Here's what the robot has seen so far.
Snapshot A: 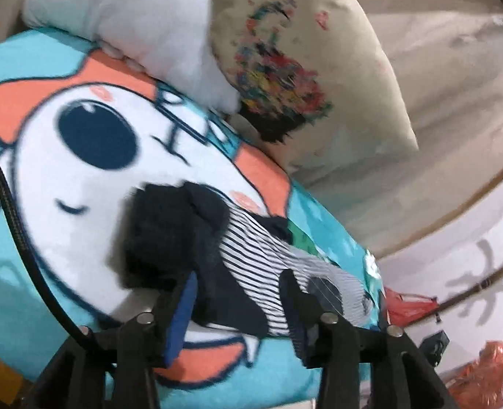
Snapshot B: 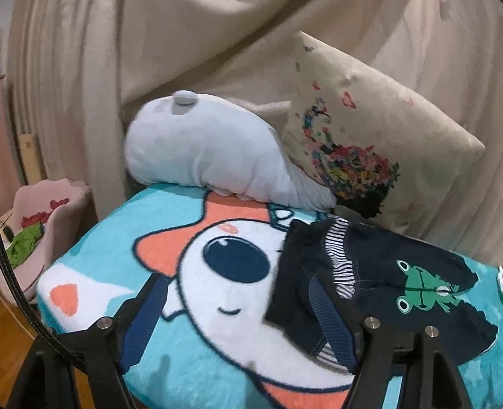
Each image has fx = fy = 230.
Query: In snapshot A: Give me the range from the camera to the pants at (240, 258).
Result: About 0.222 m.
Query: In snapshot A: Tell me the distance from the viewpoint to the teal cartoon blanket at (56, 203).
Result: 0.122 m from the camera.
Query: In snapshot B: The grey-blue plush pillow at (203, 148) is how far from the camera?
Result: Roughly 0.381 m from the viewpoint.
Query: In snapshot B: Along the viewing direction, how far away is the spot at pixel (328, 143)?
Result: Roughly 0.341 m.
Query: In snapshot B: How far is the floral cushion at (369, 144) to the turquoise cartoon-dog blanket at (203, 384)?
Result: Looks like 0.376 m.
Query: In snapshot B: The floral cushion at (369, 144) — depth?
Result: It's about 0.303 m away.
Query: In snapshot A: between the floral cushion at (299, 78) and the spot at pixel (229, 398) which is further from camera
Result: The floral cushion at (299, 78) lies farther out.
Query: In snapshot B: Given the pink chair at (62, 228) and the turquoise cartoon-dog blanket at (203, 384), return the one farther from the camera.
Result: The pink chair.
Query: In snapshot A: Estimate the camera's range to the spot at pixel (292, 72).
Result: It's 0.260 m away.
